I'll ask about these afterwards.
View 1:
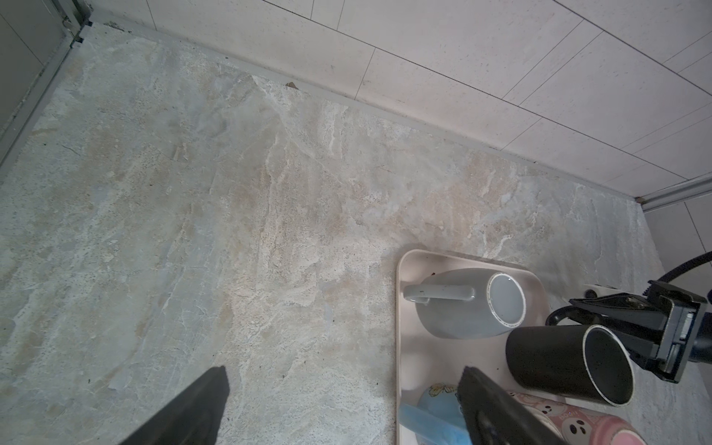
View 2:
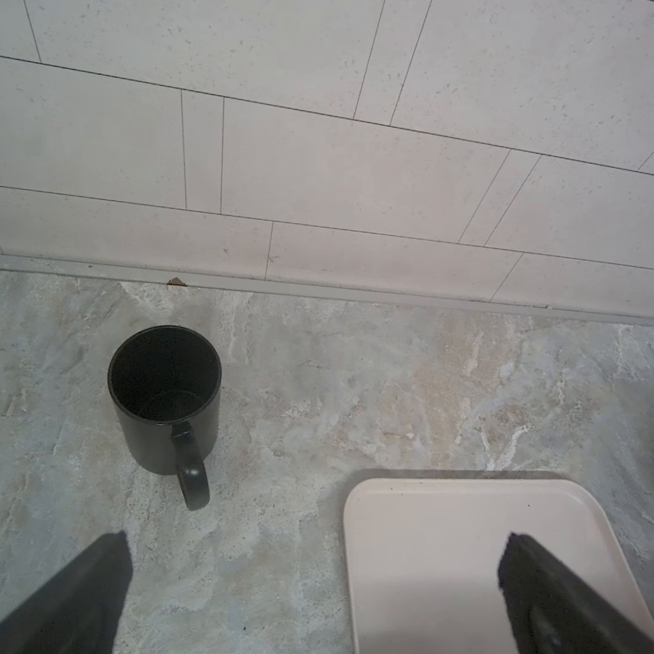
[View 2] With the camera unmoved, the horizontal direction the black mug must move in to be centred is right.
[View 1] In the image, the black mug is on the right.
